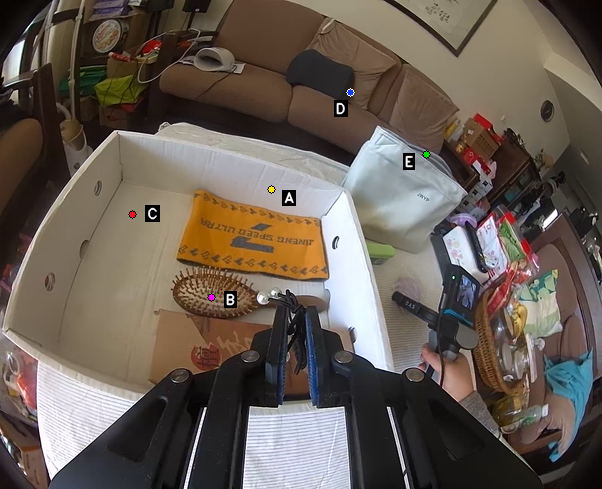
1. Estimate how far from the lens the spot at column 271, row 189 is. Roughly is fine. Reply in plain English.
I'd estimate 367mm.
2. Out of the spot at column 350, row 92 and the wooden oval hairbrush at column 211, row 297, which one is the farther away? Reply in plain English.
The spot at column 350, row 92 is the more distant one.
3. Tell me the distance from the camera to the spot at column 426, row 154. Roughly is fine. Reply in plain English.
The depth is 386mm.
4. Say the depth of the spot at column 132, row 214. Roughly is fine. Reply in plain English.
It's roughly 294mm from the lens.
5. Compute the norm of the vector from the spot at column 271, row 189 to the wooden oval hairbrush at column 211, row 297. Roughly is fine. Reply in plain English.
Somewhere around 197mm.
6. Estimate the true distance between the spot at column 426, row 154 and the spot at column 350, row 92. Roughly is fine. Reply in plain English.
Roughly 1054mm in a straight line.
